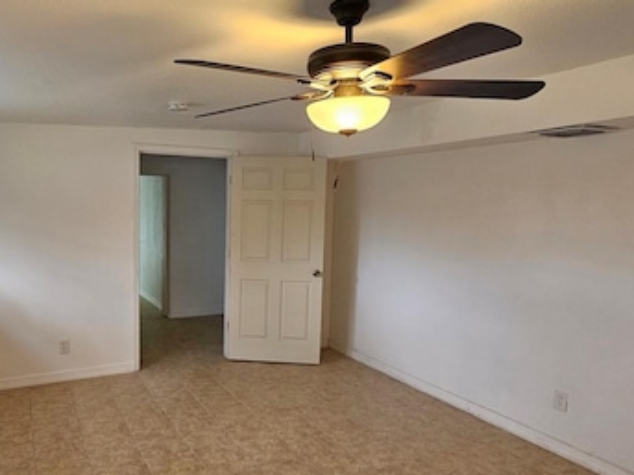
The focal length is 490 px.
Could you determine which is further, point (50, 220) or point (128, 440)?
point (50, 220)

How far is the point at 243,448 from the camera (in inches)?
119

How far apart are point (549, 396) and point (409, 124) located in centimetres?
202

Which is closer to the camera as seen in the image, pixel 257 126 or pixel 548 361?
pixel 548 361

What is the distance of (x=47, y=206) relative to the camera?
3.73m

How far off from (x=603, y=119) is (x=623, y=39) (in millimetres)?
463

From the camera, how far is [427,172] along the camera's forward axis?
4.21 m

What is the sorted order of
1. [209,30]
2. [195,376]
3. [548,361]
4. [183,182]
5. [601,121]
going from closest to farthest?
[209,30], [601,121], [548,361], [195,376], [183,182]

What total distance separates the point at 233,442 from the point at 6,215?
98.2 inches

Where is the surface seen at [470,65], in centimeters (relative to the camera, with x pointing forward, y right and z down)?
(251, 70, -82)

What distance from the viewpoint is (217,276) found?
648 cm

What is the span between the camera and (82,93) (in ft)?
8.92

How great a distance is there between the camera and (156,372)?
4200mm

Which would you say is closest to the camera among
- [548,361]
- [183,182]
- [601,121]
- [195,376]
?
[601,121]

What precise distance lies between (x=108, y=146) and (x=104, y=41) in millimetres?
2240

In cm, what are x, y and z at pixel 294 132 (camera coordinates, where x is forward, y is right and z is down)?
(464, -25, -98)

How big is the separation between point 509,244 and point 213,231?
3908 millimetres

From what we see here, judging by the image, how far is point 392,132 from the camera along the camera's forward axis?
12.4ft

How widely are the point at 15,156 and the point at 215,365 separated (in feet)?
8.23

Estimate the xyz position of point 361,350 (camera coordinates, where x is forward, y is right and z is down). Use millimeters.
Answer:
(4887, 390, 1111)

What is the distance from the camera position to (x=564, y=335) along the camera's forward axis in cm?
333

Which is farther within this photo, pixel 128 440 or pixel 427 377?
pixel 427 377

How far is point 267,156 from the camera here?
456cm
